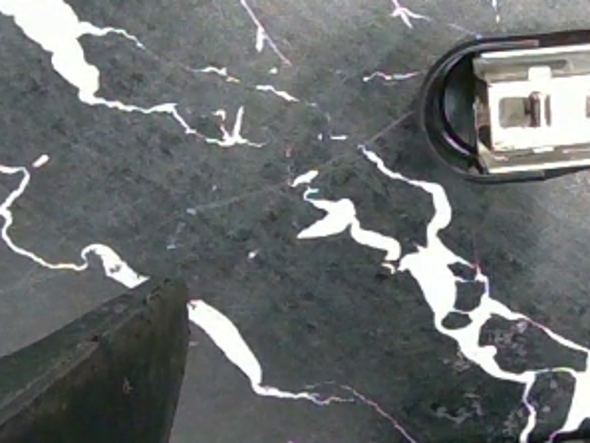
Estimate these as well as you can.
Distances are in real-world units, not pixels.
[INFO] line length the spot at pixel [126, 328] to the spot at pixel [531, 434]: 0.11 m
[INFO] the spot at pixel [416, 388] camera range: 0.20 m
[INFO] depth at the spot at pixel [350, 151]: 0.19 m
